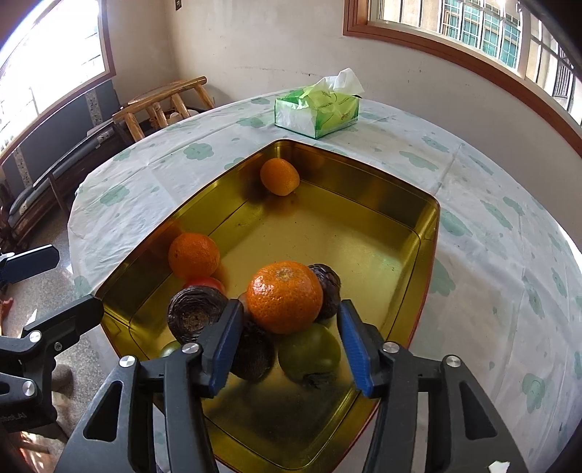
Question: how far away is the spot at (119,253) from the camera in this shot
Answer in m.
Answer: Roughly 0.186 m.

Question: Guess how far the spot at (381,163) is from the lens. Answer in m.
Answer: Estimated at 0.277 m.

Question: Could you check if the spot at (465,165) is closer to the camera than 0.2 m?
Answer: no

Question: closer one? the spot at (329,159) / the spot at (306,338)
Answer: The closer one is the spot at (306,338).

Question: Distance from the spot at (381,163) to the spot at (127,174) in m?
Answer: Somewhere around 0.388 m.

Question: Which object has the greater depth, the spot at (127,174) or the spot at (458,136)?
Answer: The spot at (458,136) is more distant.

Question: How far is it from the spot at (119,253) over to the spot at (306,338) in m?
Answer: About 0.205 m apart.

